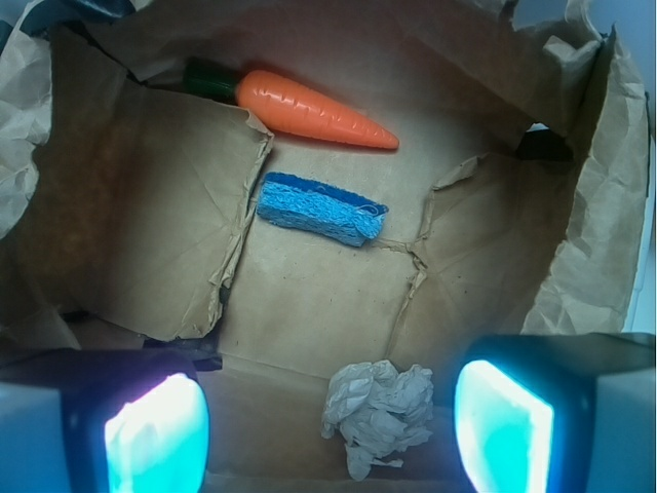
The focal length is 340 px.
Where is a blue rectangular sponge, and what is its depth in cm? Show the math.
Location: (321, 207)
Opposite edges: (260, 193), (381, 226)
Span in the image = sqrt((381 - 260)^2 + (226 - 193)^2) = 125 px
True span: about 6.6 cm
Distance = focal length * true span / span in the image = 340 * 6.6 / 125 = 18.0 cm
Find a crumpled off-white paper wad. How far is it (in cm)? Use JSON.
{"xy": [380, 415], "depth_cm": 14.6}
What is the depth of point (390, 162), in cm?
20.1
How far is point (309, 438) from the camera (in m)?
0.169
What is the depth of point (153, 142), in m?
0.209
